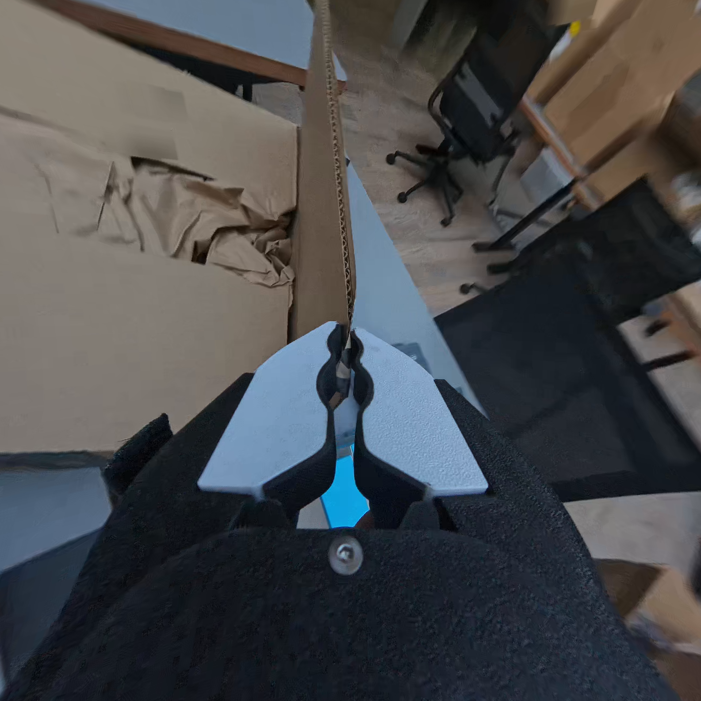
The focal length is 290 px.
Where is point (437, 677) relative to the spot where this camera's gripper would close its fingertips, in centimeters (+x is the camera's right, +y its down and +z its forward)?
(1.3, 5.2, -10.5)

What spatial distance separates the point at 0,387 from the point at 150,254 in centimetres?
14.7

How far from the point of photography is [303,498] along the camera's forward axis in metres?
0.070

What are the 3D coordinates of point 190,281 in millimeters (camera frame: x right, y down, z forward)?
(-155, -67, 284)

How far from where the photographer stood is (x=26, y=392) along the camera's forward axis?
20.7cm

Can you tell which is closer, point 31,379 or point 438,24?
point 31,379

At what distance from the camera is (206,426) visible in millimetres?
76

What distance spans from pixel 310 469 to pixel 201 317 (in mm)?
254

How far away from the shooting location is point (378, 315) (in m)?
0.593

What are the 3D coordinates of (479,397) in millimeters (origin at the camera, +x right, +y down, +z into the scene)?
(285, 105, 652)

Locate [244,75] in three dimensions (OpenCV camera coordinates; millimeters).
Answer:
(-222, -574, 613)

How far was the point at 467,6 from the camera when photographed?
4741 mm

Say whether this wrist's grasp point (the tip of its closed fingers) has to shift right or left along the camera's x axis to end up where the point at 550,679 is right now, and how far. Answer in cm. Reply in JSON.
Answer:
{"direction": "right", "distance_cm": 2.7}

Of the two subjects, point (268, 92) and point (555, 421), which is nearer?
point (555, 421)

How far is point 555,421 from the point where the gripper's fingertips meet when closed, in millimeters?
602

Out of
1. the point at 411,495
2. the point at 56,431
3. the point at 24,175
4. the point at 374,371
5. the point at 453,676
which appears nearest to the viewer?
the point at 453,676

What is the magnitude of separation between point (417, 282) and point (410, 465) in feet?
6.234

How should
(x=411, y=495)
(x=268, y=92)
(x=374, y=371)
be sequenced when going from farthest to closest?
(x=268, y=92)
(x=374, y=371)
(x=411, y=495)

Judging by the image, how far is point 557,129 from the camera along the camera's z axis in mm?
1753

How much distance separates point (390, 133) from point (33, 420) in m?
2.962

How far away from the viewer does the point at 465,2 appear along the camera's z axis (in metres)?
4.662

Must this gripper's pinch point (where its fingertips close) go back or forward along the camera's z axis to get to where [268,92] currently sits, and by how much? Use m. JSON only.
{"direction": "forward", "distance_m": 1.810}

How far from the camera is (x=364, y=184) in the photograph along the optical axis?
2.027 metres

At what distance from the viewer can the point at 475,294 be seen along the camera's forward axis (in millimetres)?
2069

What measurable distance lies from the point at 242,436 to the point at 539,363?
65.0 centimetres

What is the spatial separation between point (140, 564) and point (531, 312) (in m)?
0.683
